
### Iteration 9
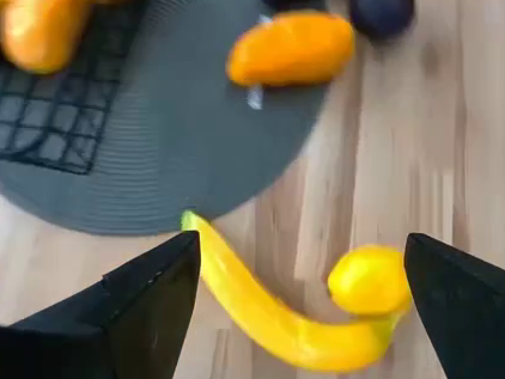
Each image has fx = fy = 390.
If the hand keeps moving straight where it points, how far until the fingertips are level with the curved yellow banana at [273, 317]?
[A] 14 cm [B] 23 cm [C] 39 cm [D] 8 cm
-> [A]
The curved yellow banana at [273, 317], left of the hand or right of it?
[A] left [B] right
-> [A]

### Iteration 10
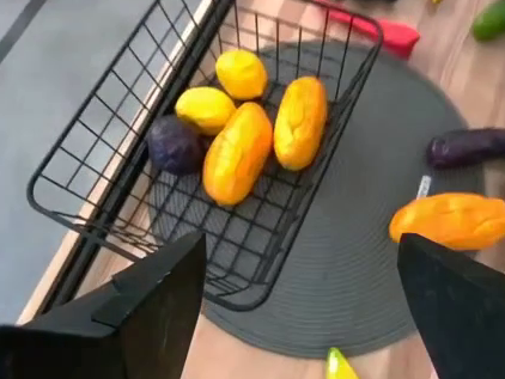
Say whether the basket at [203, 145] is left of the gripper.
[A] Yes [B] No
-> [A]

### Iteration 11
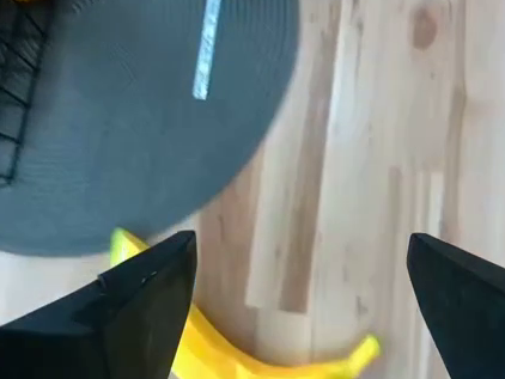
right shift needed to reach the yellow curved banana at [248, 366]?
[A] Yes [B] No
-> [B]
